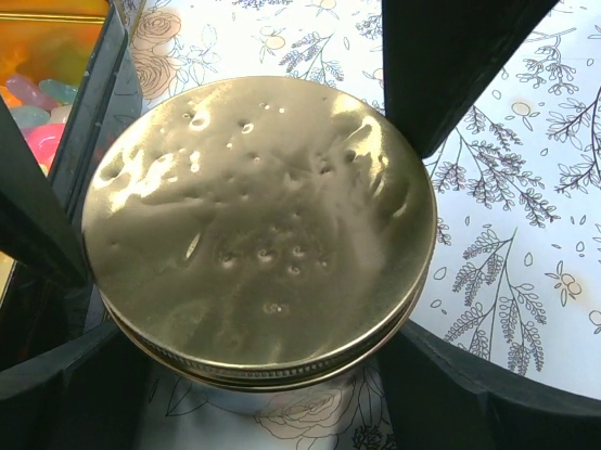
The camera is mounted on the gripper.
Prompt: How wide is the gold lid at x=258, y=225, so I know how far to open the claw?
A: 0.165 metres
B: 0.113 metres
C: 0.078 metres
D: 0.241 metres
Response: C

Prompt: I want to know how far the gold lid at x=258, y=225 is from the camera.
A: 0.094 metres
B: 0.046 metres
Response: A

